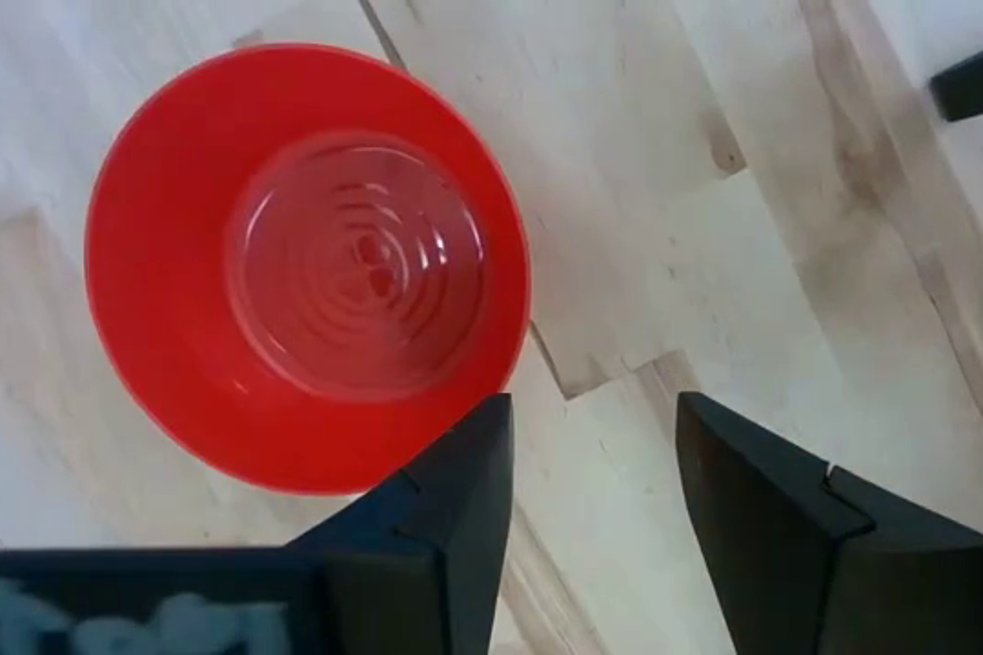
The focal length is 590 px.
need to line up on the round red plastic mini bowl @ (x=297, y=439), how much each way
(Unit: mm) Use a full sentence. To center the round red plastic mini bowl on the tool axis, the gripper moves 89 millimetres to the left and 40 millimetres down.
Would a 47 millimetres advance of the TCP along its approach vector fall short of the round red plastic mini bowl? yes
